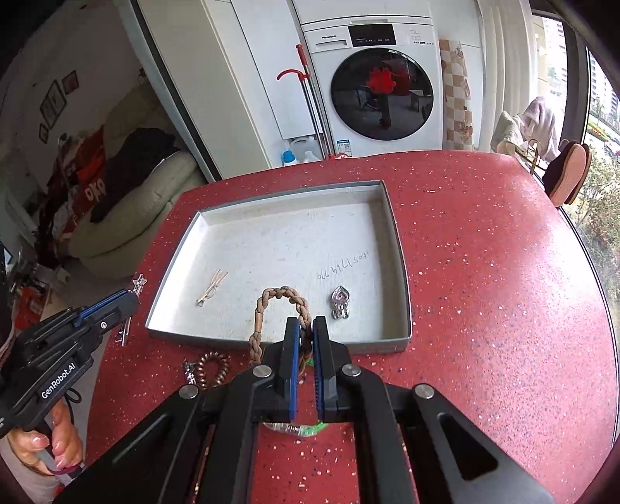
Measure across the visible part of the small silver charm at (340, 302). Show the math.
Physical span ≈ 3.3 cm
Endpoints: (340, 285), (340, 318)
Span in the image = 318 - 285 = 33 px
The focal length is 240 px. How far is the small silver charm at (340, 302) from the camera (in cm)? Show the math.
Depth = focal length * physical span / span in the image = 240 * 3.3 / 33 = 24.0 cm
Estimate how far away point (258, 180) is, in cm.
43.9
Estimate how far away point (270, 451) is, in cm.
16.4
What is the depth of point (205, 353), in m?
0.24
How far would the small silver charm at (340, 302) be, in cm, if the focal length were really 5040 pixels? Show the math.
Depth = focal length * physical span / span in the image = 5040 * 3.3 / 33 = 504.0 cm
